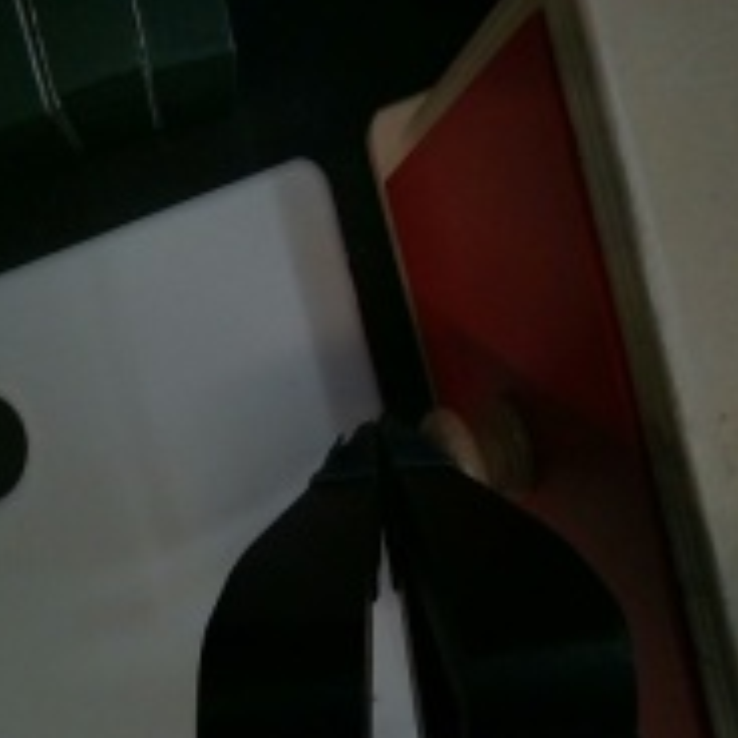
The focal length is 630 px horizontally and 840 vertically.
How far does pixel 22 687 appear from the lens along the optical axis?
157 millimetres

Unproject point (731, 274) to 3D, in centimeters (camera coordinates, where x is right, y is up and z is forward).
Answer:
(5.3, 1.0, 9.3)

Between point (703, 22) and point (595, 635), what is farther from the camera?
point (703, 22)

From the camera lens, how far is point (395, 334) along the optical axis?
184 millimetres

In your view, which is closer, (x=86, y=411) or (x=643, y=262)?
(x=643, y=262)

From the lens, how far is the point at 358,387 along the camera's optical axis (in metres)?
0.180

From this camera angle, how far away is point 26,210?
15.8 cm

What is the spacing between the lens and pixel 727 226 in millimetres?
93

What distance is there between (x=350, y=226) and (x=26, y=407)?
0.094m

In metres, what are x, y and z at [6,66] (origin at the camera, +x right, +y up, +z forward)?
(-0.078, 0.049, 0.131)

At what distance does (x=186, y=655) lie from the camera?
16.8cm

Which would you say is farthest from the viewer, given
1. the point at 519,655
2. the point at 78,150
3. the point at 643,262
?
the point at 78,150

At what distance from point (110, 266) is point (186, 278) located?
2.0cm

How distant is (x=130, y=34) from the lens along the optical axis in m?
0.138

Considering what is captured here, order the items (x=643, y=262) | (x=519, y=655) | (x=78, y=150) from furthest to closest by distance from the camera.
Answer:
(x=78, y=150) > (x=643, y=262) > (x=519, y=655)

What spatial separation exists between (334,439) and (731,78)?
4.55 inches

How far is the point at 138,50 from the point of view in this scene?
0.454ft

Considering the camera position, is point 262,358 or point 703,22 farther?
point 262,358

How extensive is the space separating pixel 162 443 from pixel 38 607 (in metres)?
0.044

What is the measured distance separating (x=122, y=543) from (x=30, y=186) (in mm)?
74

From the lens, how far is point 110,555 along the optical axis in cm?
16.3

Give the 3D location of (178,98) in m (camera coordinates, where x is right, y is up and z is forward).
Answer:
(-0.047, 0.050, 0.154)

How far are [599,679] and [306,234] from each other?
0.414ft
